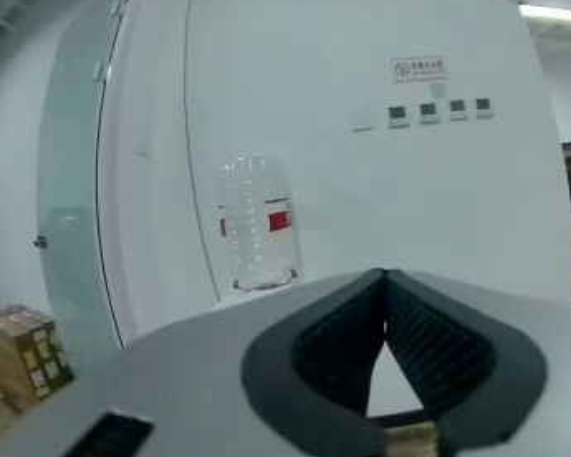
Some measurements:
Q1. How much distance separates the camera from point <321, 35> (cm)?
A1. 88.9

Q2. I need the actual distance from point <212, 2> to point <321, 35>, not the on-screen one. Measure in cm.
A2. 66.9

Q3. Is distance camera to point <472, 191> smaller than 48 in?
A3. yes

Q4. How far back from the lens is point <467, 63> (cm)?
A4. 71.4

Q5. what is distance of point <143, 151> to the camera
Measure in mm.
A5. 1139

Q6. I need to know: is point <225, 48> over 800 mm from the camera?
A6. yes

